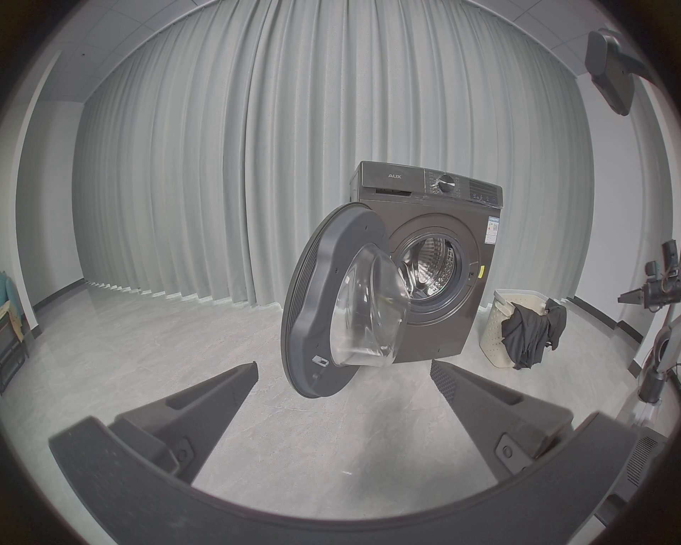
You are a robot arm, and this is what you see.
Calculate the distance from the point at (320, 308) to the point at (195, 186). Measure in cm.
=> 140.0 centimetres.
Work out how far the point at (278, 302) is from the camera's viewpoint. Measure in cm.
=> 128.2 centimetres.
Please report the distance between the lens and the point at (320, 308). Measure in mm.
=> 267 millimetres.
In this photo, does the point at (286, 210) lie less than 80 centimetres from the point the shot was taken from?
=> Nope.
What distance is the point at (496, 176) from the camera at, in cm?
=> 92.8 centimetres.
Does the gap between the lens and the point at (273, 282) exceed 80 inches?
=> Nope.
